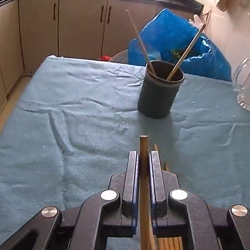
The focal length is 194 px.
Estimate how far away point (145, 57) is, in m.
0.37
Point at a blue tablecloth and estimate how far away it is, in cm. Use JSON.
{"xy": [90, 129], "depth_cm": 35.3}
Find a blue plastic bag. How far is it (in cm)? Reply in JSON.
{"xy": [178, 44], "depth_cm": 83.5}
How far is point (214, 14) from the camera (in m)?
1.11
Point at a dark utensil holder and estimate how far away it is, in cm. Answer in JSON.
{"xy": [160, 93], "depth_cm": 37.4}
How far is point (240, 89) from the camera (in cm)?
54.9
